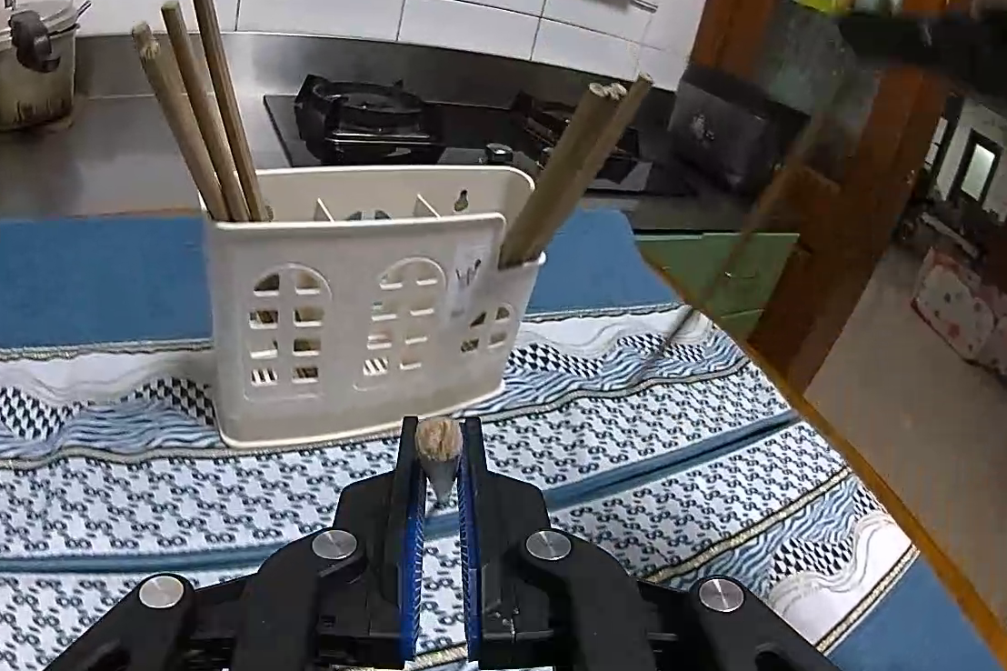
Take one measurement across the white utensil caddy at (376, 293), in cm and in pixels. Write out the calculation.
Physical span ≈ 15.4 cm
Edges: (369, 167), (384, 426)
Apparent span = √((384 - 369)² + (426 - 167)²) = 259 px
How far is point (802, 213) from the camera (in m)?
1.13
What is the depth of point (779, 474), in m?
0.36
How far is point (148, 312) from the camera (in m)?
0.38
